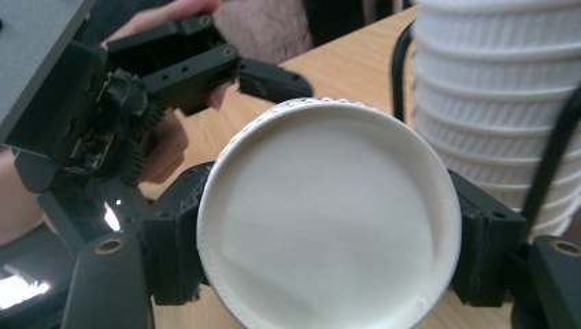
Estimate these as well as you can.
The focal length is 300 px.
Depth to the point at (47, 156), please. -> 12.1 centimetres
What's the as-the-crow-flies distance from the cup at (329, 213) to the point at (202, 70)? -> 11.1 centimetres
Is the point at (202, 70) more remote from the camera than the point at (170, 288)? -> Yes
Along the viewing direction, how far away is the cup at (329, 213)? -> 7.1 centimetres
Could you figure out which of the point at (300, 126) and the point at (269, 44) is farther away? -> The point at (269, 44)
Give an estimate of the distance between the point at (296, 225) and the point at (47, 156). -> 11.4 centimetres
